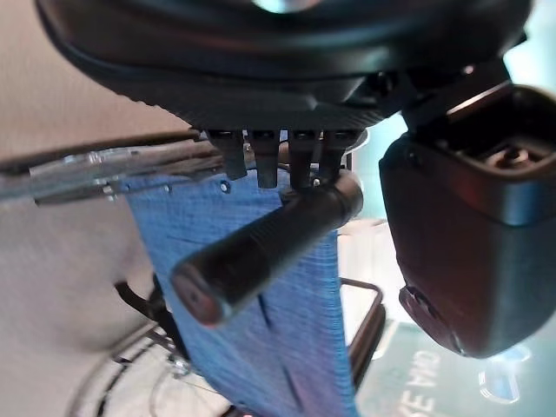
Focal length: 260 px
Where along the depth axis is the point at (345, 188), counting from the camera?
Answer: Roughly 13.5 centimeters.
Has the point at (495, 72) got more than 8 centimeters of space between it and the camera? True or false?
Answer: False.
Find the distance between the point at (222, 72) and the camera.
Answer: Roughly 5.2 centimeters.
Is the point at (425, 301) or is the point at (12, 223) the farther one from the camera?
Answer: The point at (12, 223).
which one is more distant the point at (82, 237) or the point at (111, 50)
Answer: The point at (82, 237).
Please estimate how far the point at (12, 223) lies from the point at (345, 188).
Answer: Roughly 79.0 centimeters.
